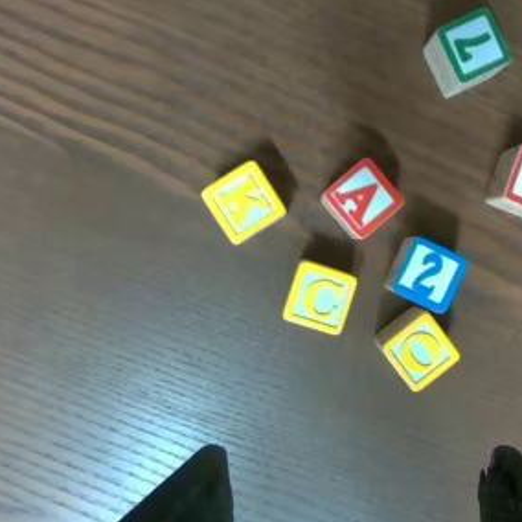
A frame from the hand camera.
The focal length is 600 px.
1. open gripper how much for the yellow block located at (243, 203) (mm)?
The yellow block located at (243, 203): about 29 millimetres.
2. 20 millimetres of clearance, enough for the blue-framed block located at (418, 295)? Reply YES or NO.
NO
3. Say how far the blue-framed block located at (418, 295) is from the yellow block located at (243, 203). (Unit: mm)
Somewhere around 95 millimetres.
